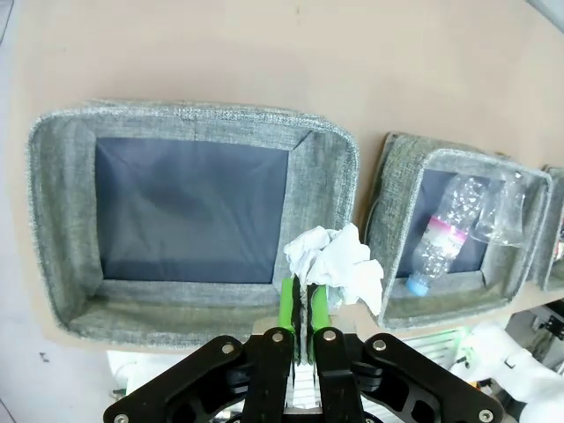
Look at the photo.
1. Where along the depth axis is the paper ball at [339, 261], counting from the camera?
[A] 149 millimetres
[B] 225 millimetres
A
2. Is point [59, 178] nearer than 200 millimetres to the camera or not?
[A] No
[B] Yes
A
3. Is the gap between the camera and point [74, 272] smaller than 200 millimetres?
[A] Yes
[B] No
B
4. i need the depth for point [361, 11]
[A] 299 millimetres
[B] 147 millimetres
[C] 36 millimetres
[D] 73 millimetres
A
